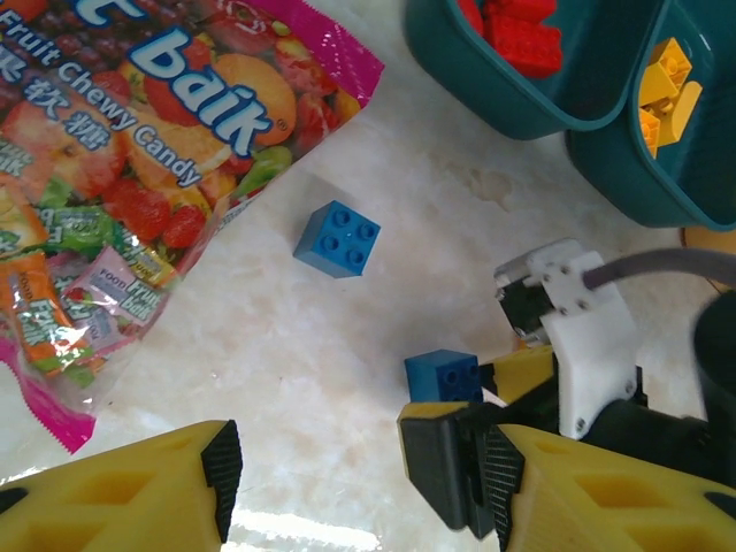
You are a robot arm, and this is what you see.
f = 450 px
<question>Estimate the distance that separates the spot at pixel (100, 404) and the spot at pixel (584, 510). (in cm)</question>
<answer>I'd say 23.3 cm.</answer>
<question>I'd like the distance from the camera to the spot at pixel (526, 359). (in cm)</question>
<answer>Roughly 26.9 cm from the viewpoint.</answer>
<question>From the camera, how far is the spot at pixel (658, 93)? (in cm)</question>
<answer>I'd say 36.9 cm.</answer>
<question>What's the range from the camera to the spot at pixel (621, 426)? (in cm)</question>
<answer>Close to 18.1 cm.</answer>
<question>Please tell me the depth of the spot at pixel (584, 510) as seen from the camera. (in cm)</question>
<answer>5.9 cm, roughly.</answer>
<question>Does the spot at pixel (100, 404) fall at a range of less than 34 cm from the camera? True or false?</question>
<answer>true</answer>
